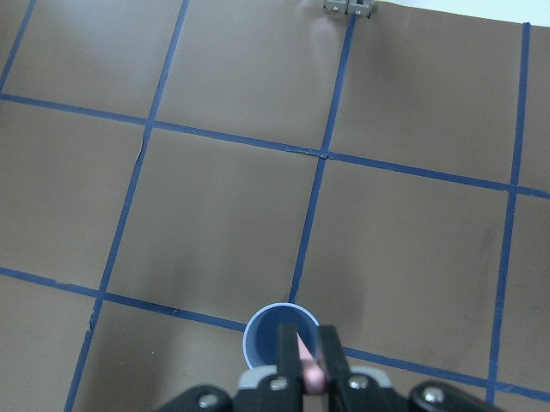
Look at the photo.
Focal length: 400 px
How far does the camera sit from the spot at pixel (237, 190), in millimeters? Tell me briefly.
523 mm.
Estimate the camera's range to the spot at pixel (388, 209). (Unit: millimeters) Tell me briefly.
I'd estimate 503 mm.
Tell me the distance from the viewpoint to the spot at pixel (515, 81). (Unit: millimeters) Tell me briefly.
Its depth is about 523 mm.
Estimate the camera's range to the spot at pixel (280, 120). (Unit: millimeters) Tell me briefly.
537 mm.
Quick one: depth of the spot at pixel (381, 230), in millimeters? Tell me briefly.
About 499 mm from the camera.
Depth of the spot at pixel (87, 19) from the viewer, in millimeters? Tell me briefly.
It's about 590 mm away.
Tell me if the spot at pixel (532, 77) is nearer to the camera than 300 mm. True or false?
False.
